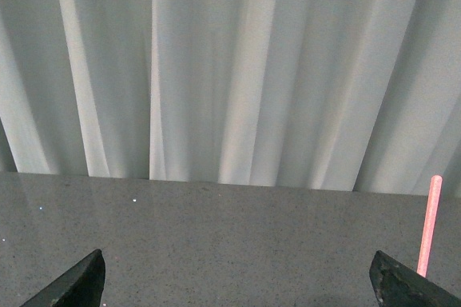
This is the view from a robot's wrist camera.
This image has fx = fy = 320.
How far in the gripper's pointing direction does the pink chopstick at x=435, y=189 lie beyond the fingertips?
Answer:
192 mm.
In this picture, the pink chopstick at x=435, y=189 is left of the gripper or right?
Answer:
Right.
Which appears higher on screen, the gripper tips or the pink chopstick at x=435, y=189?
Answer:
The pink chopstick at x=435, y=189.
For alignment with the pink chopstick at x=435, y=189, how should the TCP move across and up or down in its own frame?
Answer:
Right: 216 mm and down: 81 mm.
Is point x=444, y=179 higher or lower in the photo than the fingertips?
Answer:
Higher.
